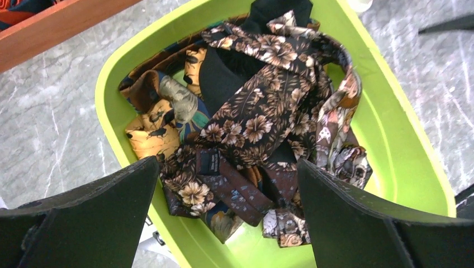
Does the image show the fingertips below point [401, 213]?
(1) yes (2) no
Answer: (2) no
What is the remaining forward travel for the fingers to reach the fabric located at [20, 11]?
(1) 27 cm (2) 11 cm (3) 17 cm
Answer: (3) 17 cm
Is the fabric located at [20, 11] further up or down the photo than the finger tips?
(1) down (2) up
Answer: (2) up
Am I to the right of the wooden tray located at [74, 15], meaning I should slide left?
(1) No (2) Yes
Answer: (2) Yes
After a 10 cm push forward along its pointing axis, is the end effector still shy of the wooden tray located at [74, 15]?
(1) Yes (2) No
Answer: (1) Yes
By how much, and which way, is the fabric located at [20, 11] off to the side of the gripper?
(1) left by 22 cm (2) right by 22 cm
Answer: (1) left by 22 cm
